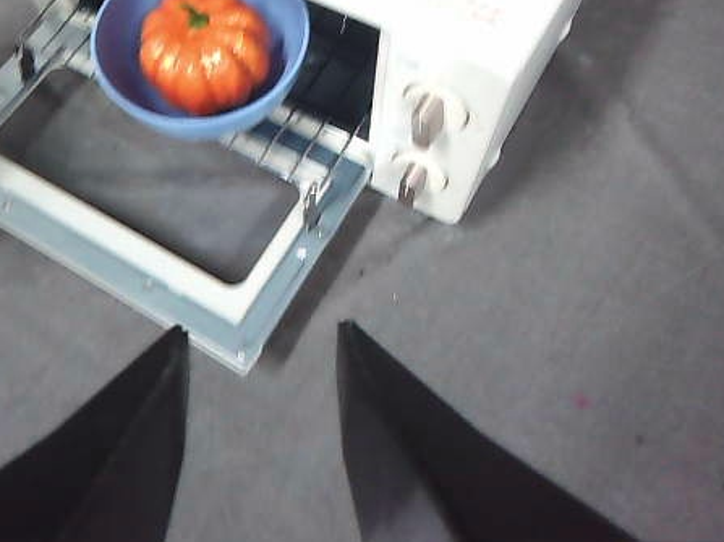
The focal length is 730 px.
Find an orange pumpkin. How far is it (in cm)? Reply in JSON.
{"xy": [204, 59], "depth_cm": 43.5}
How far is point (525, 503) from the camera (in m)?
0.071
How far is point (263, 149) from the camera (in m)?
0.535
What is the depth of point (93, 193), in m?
0.554
